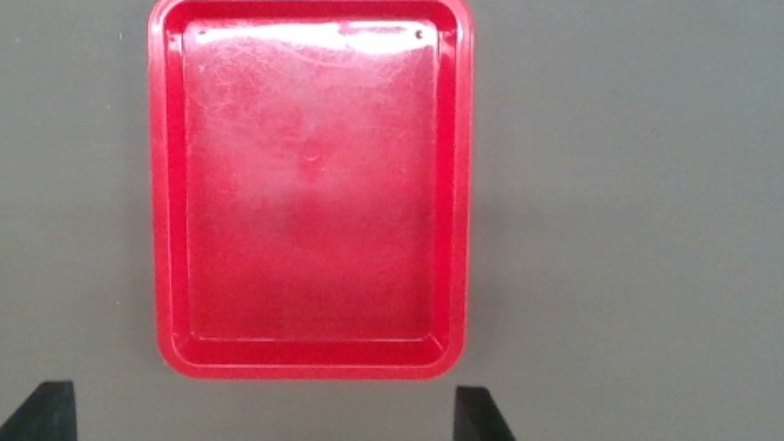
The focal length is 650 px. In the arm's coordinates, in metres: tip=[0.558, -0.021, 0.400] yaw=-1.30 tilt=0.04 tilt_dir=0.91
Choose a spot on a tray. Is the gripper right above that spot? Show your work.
Tray: at (312, 180)
Going straight down, the gripper lands at: (308, 195)
Gap right in the picture ≈ 0.004 m
Gap up in the picture ≈ 0.013 m
Picture right, in the arm's axes = (cos(yaw), sin(yaw)) = (cos(-1.30), sin(-1.30)) = (0.267, -0.964)
Picture up, in the arm's axes = (-sin(yaw), cos(yaw)) = (0.964, 0.267)
Move = gap right * picture right + gap up * picture up = 0.004 * (0.267, -0.964) + 0.013 * (0.964, 0.267) = (0.014, 0.000) m
Target = tip + move = (0.558, -0.021) + (0.014, 0.000) = (0.572, -0.021) m
Distance to move = sqrt(0.014^2 + 0.000^2) = 0.014 m
Lined up (within 0.02 m)? 0.014 < 0.02, so yes
